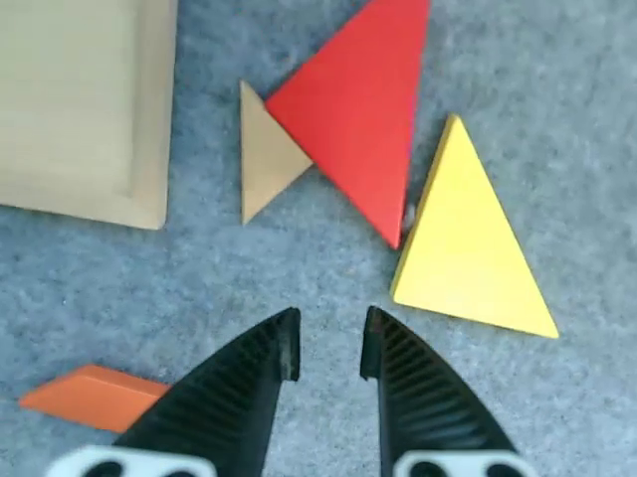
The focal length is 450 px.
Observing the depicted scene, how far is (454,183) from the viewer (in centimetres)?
15.5

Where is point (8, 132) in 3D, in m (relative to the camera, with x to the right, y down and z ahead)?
(-0.113, -0.037, 0.157)

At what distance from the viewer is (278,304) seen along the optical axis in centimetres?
18.0

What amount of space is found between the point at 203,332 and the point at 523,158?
140mm

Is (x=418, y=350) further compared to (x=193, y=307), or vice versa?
(x=193, y=307)

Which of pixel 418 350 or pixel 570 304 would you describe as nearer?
pixel 418 350

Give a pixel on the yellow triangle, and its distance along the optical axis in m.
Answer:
(469, 248), 0.163 m

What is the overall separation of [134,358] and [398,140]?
14.0cm

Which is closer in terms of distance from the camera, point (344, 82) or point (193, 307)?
point (344, 82)

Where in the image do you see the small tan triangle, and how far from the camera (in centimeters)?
(264, 153), 15.2 centimeters

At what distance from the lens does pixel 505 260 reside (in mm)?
165

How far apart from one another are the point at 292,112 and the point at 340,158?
0.02 m

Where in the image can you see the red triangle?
(362,110)

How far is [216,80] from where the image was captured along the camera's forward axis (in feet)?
0.50

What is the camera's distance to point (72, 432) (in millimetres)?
204

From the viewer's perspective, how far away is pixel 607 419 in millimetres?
201

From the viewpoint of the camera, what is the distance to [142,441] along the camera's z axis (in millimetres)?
77

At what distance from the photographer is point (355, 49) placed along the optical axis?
0.463 ft

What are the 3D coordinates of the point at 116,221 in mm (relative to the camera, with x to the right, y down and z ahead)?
(-76, -6, 160)

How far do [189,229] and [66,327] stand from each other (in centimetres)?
7.0
